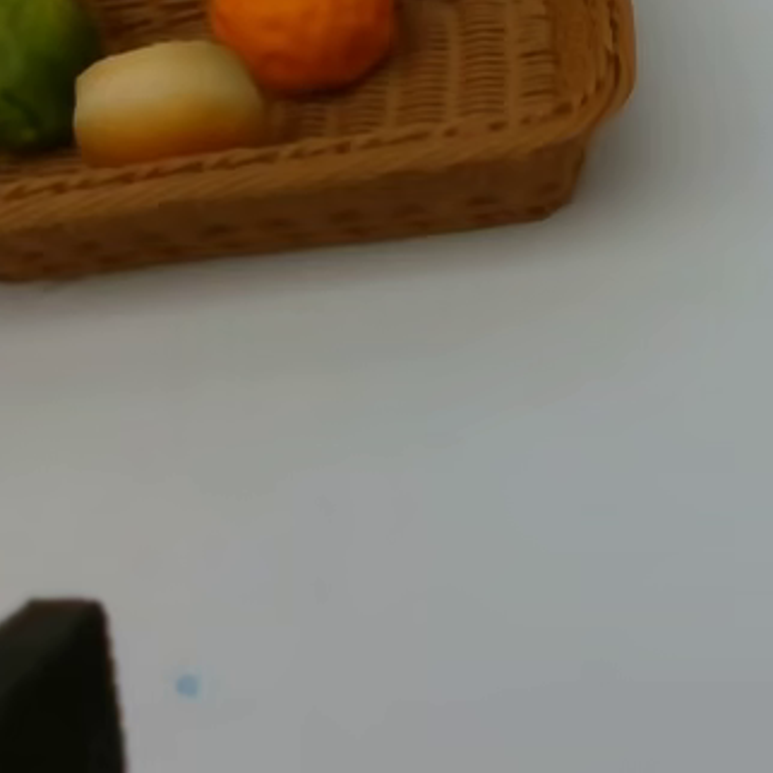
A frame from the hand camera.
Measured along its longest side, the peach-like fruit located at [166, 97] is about 6.4 cm.
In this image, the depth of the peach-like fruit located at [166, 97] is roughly 50.5 cm.
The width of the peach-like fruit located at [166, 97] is 3.9 cm.
